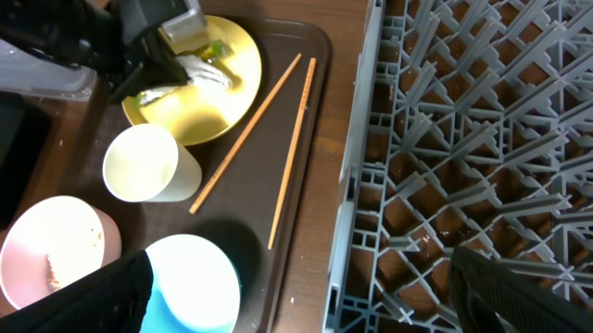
Q1. Which border of the frame, left or right, lies nearest the grey rack at <478, 137>?
A1. Right.

Q2. Turning the image 90 degrees clockwise, in which half would the yellow plate at <198, 112> land, top or bottom?
A2. Top.

